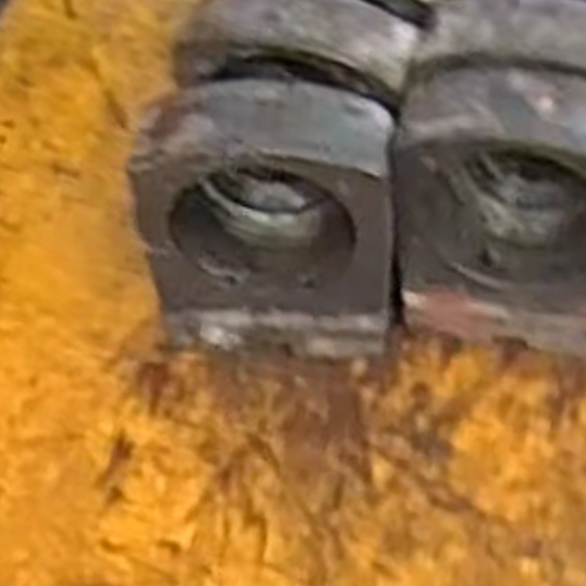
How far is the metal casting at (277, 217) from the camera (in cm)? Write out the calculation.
Opposite edges: (263, 80), (263, 343)
Actual size ≈ 16.9 cm
Size in pixels = 343 - 80 = 263 px
Focal length ≈ 1440 px
Depth = focal length × actual size / size in pixels = 1440 × 16.9 / 263 = 92.5 cm
